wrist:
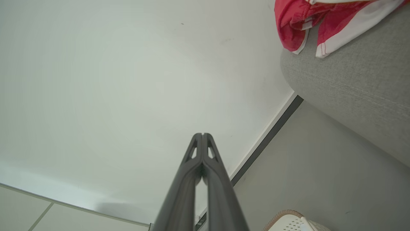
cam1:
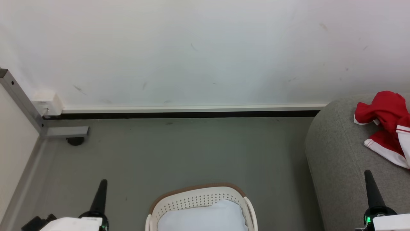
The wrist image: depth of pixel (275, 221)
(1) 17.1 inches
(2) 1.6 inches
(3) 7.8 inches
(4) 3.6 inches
1
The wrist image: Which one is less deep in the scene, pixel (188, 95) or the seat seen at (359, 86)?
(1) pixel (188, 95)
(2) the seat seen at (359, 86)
2
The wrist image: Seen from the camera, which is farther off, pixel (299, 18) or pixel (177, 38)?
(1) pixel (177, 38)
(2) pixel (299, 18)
1
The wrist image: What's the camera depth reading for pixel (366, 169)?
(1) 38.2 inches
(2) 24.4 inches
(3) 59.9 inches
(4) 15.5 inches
4
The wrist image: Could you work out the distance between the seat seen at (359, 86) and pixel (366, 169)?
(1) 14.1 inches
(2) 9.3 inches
1
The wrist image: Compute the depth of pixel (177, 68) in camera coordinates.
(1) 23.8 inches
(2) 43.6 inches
1
